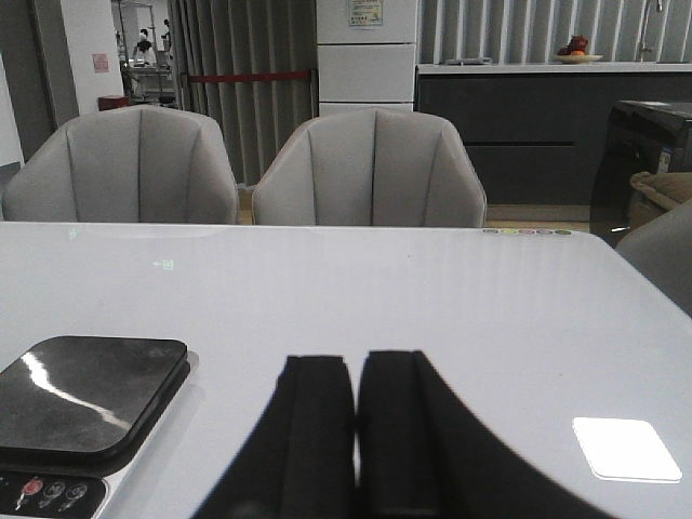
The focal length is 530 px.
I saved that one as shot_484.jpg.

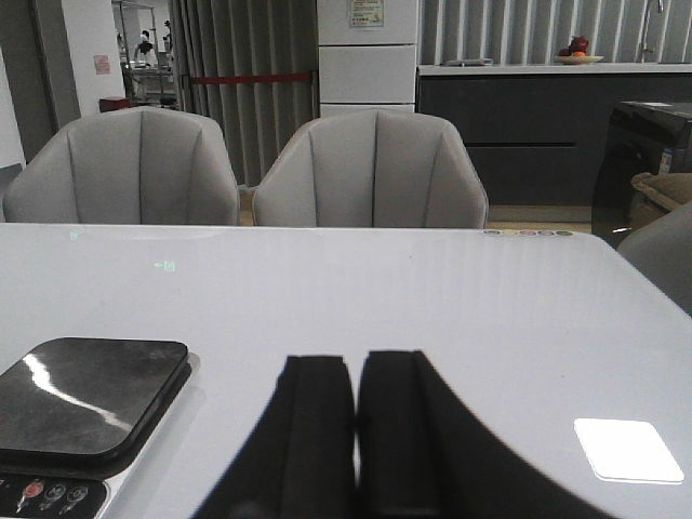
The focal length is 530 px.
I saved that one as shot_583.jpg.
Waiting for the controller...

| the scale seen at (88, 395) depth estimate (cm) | 39.8 |
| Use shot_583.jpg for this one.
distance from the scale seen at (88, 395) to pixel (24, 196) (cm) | 86.8 |
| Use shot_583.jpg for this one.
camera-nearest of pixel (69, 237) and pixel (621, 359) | pixel (621, 359) |
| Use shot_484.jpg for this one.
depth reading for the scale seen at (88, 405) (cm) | 38.5 |
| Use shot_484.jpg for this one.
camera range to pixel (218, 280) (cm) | 68.9 |
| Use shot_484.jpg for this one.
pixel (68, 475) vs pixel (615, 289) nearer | pixel (68, 475) |
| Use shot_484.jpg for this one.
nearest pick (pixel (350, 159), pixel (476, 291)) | pixel (476, 291) |
